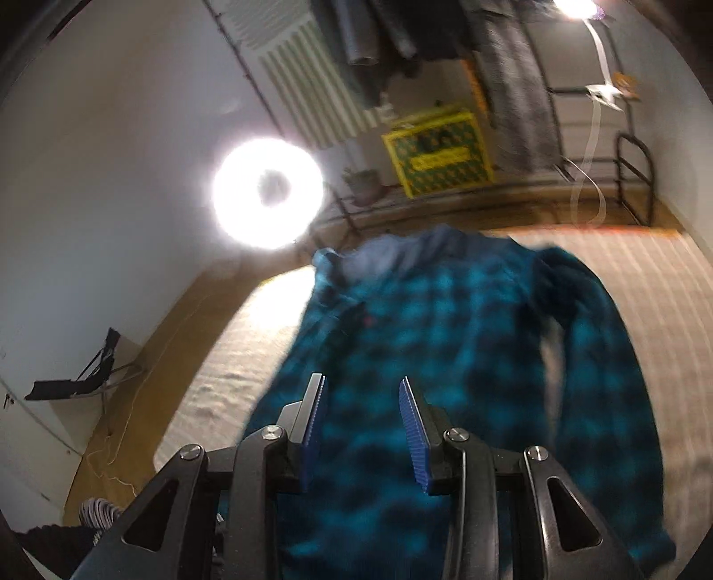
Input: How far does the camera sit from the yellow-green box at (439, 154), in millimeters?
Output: 821 mm
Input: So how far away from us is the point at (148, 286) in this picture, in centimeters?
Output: 234.3 cm
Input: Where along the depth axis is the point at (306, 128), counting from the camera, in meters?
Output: 0.961 m
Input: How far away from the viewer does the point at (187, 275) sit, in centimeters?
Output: 277.0 cm
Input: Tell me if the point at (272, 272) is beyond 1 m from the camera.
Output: Yes
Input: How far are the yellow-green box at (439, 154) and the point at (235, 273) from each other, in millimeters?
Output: 1902 mm
